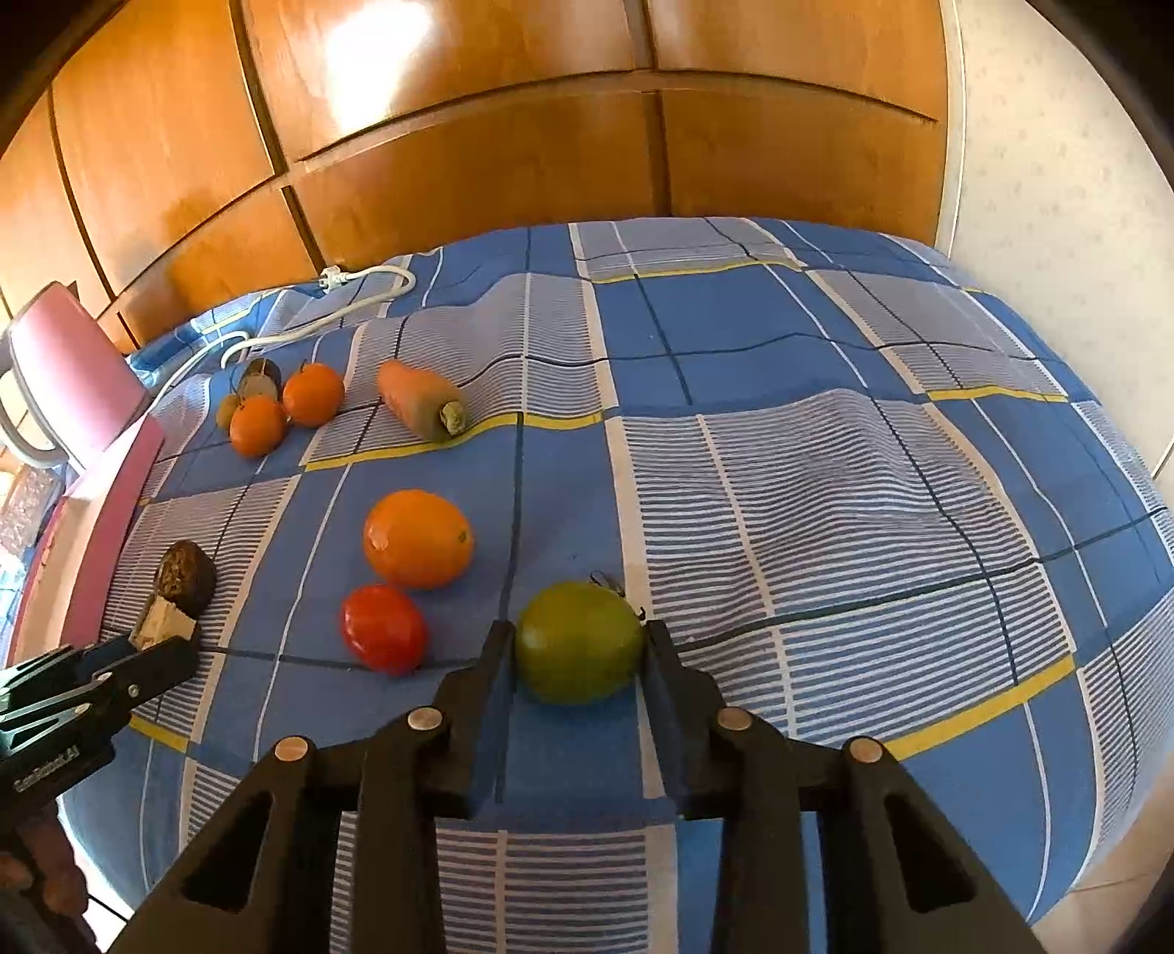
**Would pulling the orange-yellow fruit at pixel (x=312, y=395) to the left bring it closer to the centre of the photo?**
no

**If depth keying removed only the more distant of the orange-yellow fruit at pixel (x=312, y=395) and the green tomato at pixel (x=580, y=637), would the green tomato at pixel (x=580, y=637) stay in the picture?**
yes

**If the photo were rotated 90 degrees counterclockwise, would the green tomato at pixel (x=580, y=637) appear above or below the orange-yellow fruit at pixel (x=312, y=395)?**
above

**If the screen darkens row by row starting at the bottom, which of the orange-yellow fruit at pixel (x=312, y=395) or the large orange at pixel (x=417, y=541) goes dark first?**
the large orange

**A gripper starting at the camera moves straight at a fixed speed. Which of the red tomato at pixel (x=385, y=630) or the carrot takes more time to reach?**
the carrot

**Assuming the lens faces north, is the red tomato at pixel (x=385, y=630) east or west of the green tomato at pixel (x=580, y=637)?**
west

